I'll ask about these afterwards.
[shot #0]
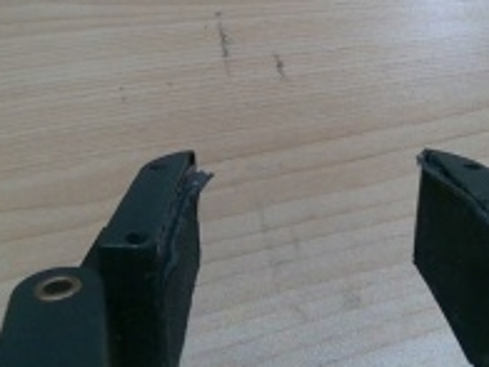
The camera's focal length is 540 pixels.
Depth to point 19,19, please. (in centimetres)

approx. 24.3 cm

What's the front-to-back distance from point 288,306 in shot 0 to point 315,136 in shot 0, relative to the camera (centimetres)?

approx. 3.6 cm

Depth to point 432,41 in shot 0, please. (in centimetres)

approx. 22.8 cm

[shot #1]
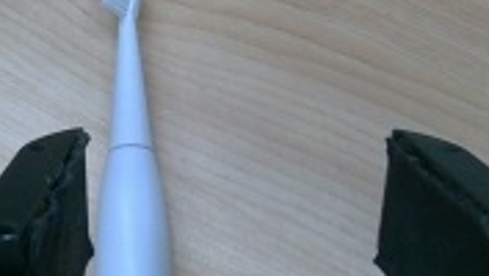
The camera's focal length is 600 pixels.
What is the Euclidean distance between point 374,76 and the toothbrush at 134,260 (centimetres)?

approx. 11.5 cm

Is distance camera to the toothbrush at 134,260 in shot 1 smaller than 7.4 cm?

no

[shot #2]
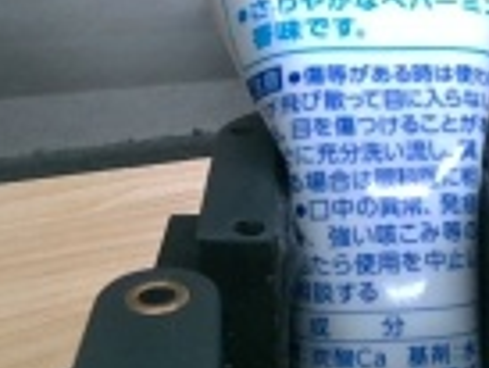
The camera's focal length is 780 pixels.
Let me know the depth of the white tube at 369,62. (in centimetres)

approx. 8.4 cm

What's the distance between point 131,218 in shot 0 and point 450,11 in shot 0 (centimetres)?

approx. 20.8 cm

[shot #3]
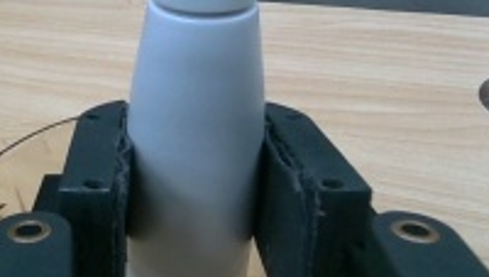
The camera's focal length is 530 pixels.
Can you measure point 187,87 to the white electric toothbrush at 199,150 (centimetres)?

approx. 1.1 cm

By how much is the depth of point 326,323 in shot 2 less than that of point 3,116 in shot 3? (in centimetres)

21.7 cm

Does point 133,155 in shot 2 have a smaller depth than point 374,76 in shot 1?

no

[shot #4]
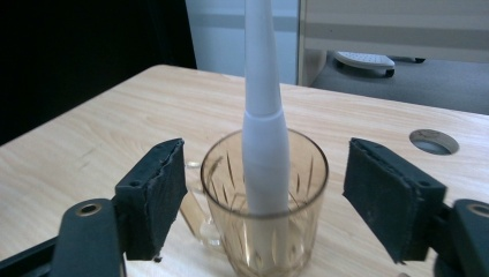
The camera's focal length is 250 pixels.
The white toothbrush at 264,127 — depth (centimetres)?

approx. 10.9 cm

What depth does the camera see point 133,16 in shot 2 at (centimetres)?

approx. 183.4 cm

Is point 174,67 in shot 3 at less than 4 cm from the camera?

no

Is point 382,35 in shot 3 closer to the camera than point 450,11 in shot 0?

no

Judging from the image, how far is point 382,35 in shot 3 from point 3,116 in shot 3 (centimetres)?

approx. 24.2 cm

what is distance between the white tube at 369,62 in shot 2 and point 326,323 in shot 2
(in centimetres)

approx. 2.9 cm

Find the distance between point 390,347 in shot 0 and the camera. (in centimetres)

approx. 15.6 cm

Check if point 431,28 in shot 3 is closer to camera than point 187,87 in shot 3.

no

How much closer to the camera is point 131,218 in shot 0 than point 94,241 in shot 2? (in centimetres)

27.5 cm

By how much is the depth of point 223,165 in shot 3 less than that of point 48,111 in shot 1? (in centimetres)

13.5 cm

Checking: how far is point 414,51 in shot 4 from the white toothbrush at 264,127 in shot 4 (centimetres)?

approx. 129.7 cm

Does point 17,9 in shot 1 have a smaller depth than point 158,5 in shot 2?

yes

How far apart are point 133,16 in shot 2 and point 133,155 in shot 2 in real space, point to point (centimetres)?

approx. 57.3 cm

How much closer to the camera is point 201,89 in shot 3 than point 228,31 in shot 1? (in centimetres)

15.9 cm

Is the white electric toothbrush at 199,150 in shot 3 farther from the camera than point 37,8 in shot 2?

no

